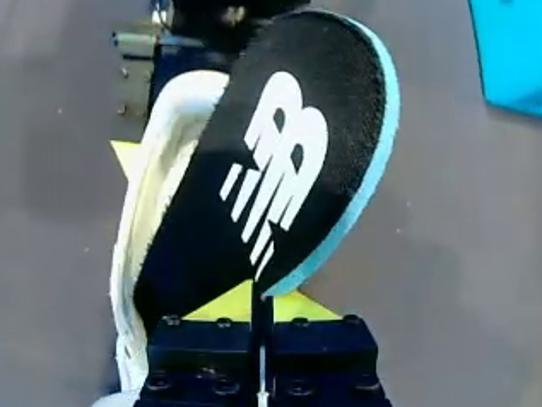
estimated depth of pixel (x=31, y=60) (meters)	0.228
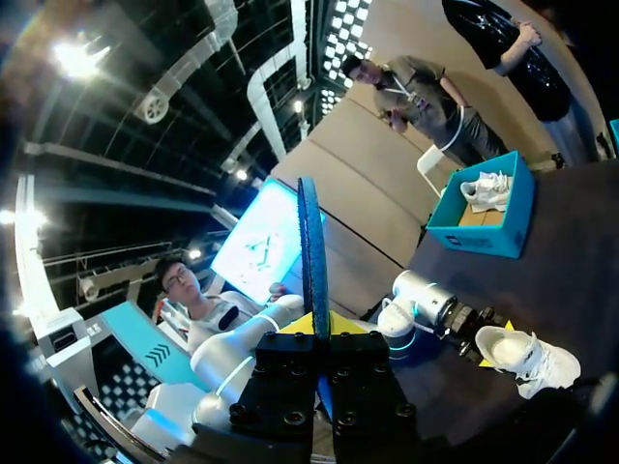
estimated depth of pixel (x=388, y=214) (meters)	2.171
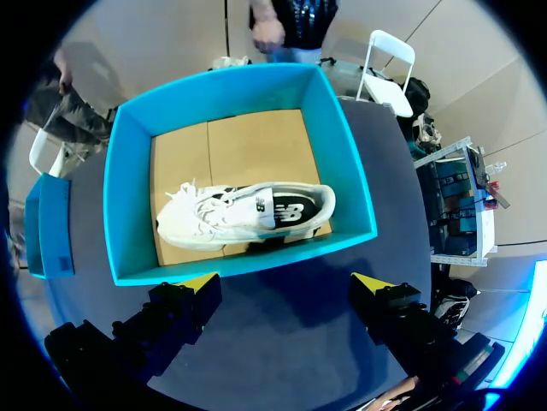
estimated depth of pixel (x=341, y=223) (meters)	0.298
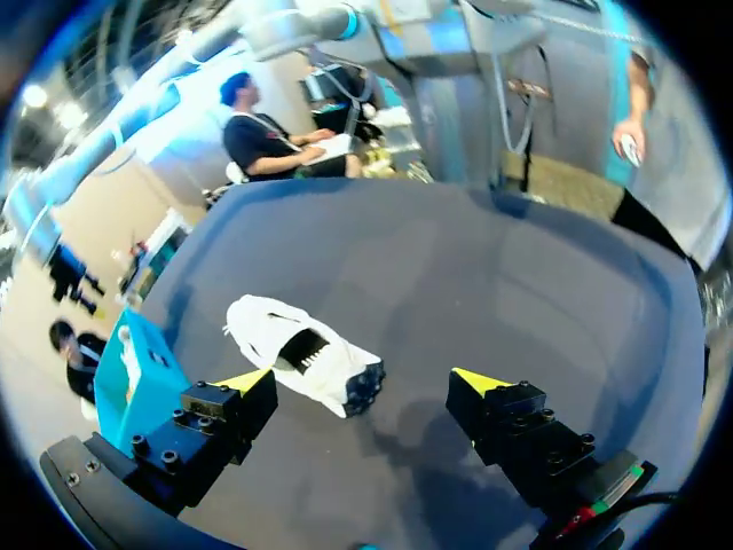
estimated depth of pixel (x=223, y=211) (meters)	0.802
